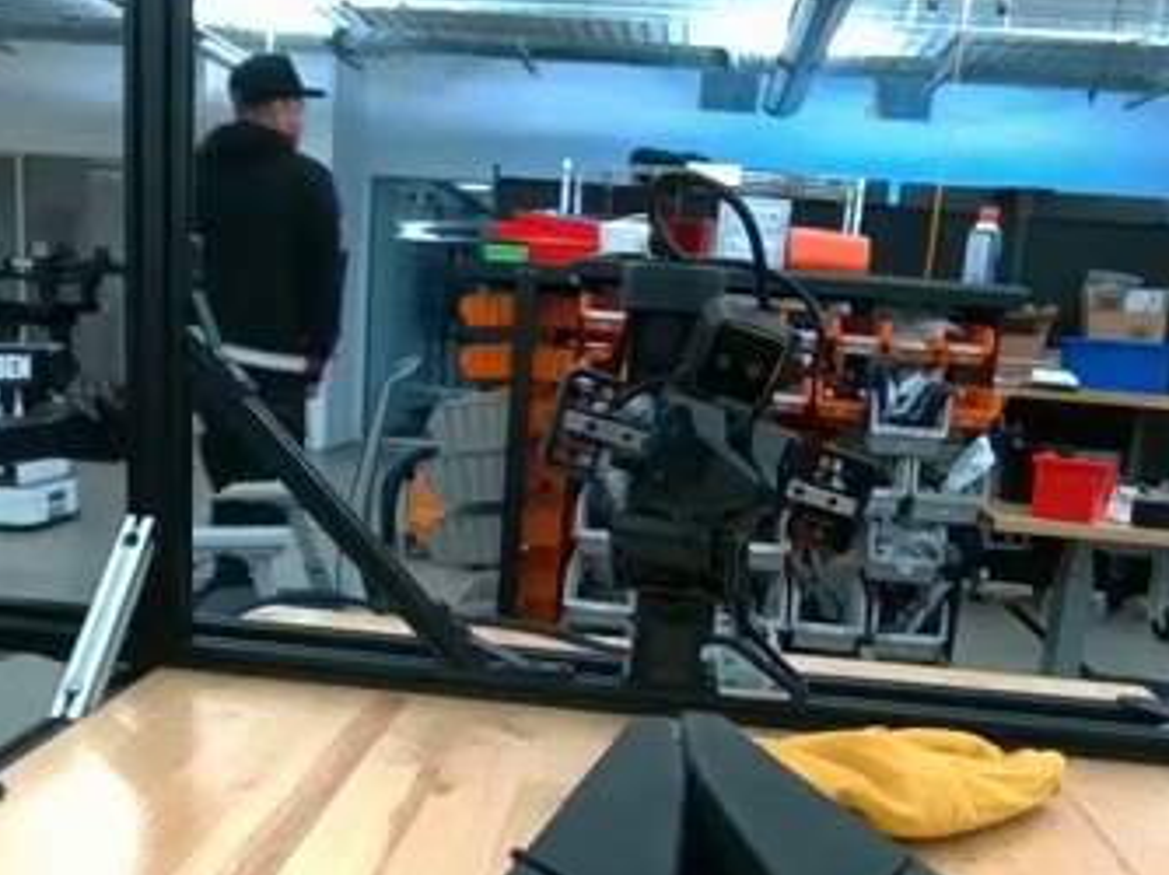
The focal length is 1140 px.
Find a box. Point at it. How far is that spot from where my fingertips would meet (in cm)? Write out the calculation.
Where the fingertips would meet: pixel (669, 764), depth ≈ 10.9 cm
Box: pixel (1128, 313), depth ≈ 432.9 cm
Forward = object depth − fingertip depth = 432.9 − 10.9 = 422.0 cm
Right of the fingertips ≈ 217.4 cm
Down from the fingertips ≈ -100.3 cm
Total distance = √(forward² + right² + down²) = √(422.0² + 217.4² + (-100.3)²) = 485.2 cm
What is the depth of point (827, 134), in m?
4.925
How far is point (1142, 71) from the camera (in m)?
4.649
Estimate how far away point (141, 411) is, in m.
0.755
